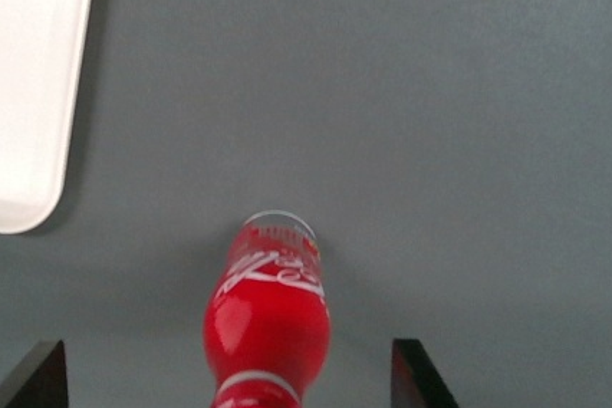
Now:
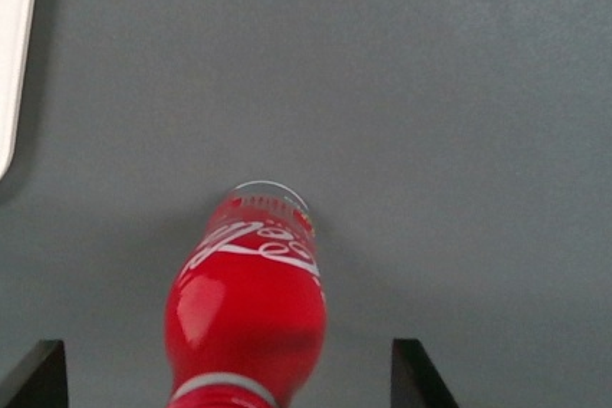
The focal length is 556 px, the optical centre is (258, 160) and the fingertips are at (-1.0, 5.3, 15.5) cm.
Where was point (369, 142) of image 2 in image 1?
[367, 177]
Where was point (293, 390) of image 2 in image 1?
[307, 387]
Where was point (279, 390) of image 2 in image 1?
[297, 385]
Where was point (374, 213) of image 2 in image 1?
[371, 237]
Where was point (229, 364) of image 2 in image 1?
[260, 365]
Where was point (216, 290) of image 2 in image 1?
[245, 309]
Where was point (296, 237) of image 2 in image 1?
[305, 264]
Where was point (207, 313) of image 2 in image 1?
[239, 327]
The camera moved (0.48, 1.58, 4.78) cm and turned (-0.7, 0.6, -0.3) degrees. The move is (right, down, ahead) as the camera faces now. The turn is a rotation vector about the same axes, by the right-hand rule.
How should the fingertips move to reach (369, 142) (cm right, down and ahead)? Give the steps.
Same point in image 1: (367, 177)
Lens distortion: small
Corrected for the turn = (367, 177) rotated by (0.7, -0.6, 0.3) degrees = (361, 171)
Shift in y = 171 − 142 = 29 px
Pixels from centre = 171 − 160 = 11 px
Depth = (focal length × move down − pixels from centre × move ahead) ÷ shift = (556 × 1.58 − 11 × 4.78) ÷ 29 = (878.48 − 52.58) ÷ 29 = 825.9 ÷ 29 = 28.5 cm
Right of the camera = (x − centre x) × depth ÷ focal length = (369 − 258) × 28.5 ÷ 556 = 5.7 cm
Down from the camera = (y − centre y) × depth ÷ focal length = (142 − 160) × 28.5 ÷ 556 = -0.9 cm
Offset = (right, down, depth) − fingertips = (5.7, -0.9, 28.5) − (-1.0, 5.3, 15.5) = (6.7, -6.2, 13.0) cm
Would the fingertips close on that exact spot? no
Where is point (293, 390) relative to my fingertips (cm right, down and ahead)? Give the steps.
Same point in image 1: (307, 387)
Lens distortion: small, but the parallax is too slight for a reliable depth
Estimated depth ≈ 14.6 cm
Right of the camera = (x − centre x) × depth ÷ focal length = (293 − 258) × 14.6 ÷ 556 = 0.9 cm
Down from the camera = (y − centre y) × depth ÷ focal length = (390 − 160) × 14.6 ÷ 556 = 6.0 cm
Offset = (right, down, depth) − fingertips = (0.9, 6.0, 14.6) − (-1.0, 5.3, 15.5) = (1.9, 0.7, -0.9) cm
Would the fingertips close on that exact spot? yes
